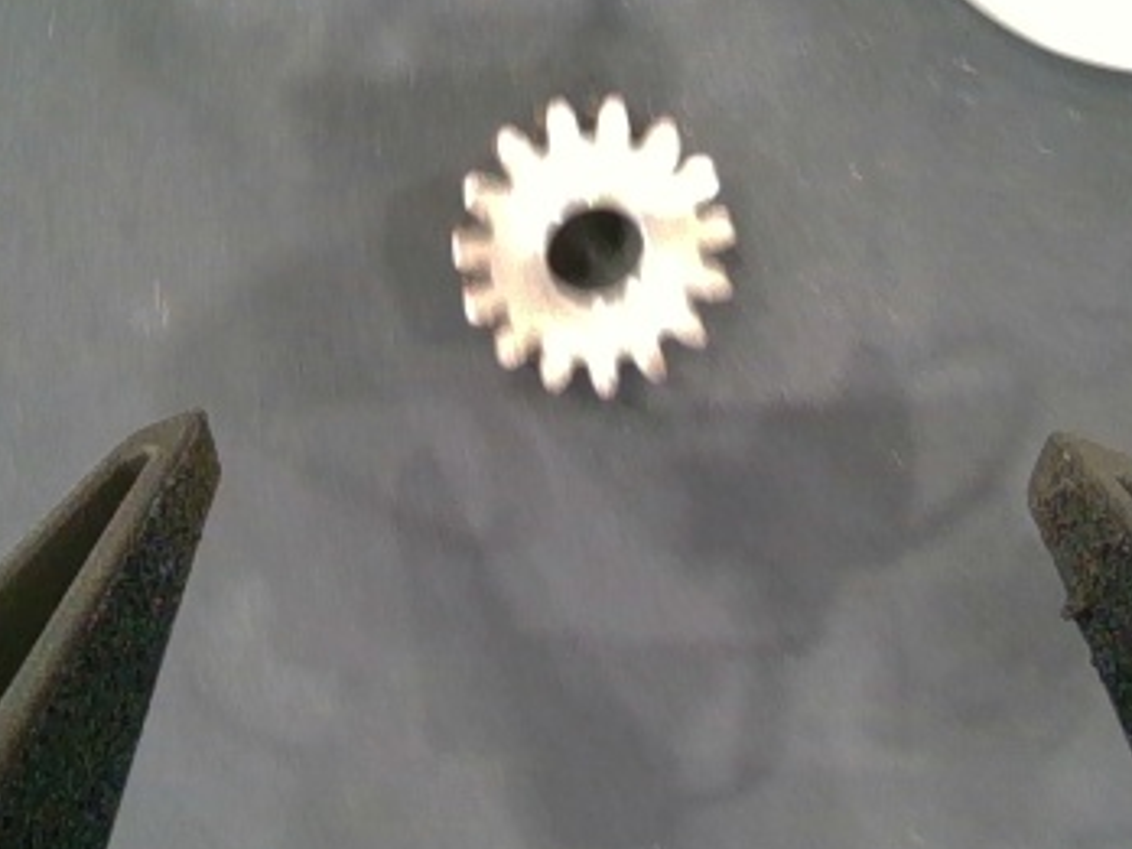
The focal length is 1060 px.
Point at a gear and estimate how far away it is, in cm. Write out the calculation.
Pixel: (590, 271)
Opposite edges: (548, 106), (626, 355)
Apparent size = sqrt((626 - 548)^2 + (355 - 106)^2) = 261 px
Physical size: about 3.8 cm
Distance = focal length * physical size / apparent size = 1060 * 3.8 / 261 = 15.4 cm
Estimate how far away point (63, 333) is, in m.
0.18
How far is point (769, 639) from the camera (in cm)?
21.4
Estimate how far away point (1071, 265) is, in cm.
19.3
